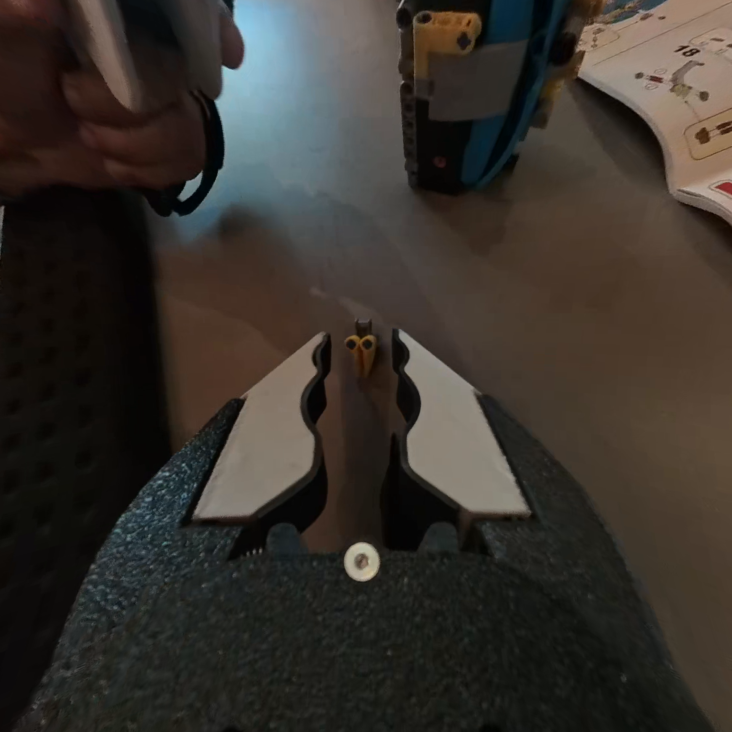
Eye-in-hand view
Depth comparison of the spot at (300, 28) and the spot at (613, 402): the farther is the spot at (300, 28).
Along the camera's viewing axis, the spot at (461, 463) is 7 cm out.
The 3D distance between the spot at (613, 402) and the spot at (12, 135) comes to 32 cm.
From the viewpoint, the spot at (12, 135) is farther than the spot at (167, 8) by approximately 5 cm.
From the lens, the spot at (127, 365) is about 17 cm away.
Between the spot at (200, 296) and the spot at (300, 28), the distance is 24 cm.
